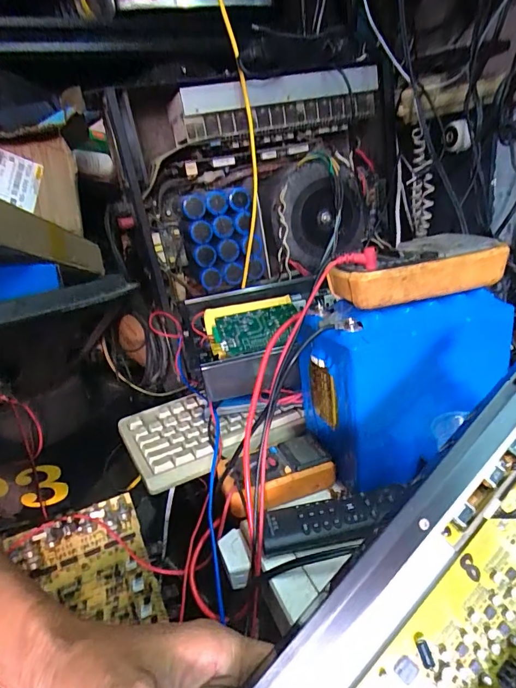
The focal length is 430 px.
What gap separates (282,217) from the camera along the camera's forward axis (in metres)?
0.677

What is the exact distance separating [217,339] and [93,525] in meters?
0.280

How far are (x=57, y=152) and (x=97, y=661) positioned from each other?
1.997 feet

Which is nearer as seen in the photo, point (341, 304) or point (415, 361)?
point (415, 361)

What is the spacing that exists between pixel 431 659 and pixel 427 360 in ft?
0.757

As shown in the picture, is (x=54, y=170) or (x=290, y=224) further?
(x=290, y=224)

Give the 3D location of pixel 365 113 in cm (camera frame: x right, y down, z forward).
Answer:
(17.2, -37.0, 68.9)

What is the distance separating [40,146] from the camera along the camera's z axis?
0.599 meters

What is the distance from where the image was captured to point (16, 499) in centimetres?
53.3

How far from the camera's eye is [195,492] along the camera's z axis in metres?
0.694

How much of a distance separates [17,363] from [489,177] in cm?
63.4

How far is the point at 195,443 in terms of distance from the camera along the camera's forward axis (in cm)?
49.7

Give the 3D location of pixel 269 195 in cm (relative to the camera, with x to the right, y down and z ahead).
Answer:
(1.8, -24.5, 70.6)

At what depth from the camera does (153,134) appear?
0.670 meters

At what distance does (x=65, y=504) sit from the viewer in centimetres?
55.3

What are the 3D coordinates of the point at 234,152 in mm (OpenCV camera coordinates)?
(-36, -293, 657)

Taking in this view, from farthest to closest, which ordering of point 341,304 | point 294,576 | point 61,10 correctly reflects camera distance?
1. point 61,10
2. point 341,304
3. point 294,576

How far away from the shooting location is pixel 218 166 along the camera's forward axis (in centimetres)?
66.0

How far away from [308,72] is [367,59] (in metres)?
0.097

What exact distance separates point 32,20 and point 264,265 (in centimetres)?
55.9

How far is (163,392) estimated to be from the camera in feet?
2.312

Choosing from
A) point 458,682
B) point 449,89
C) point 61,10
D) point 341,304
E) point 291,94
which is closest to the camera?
point 458,682
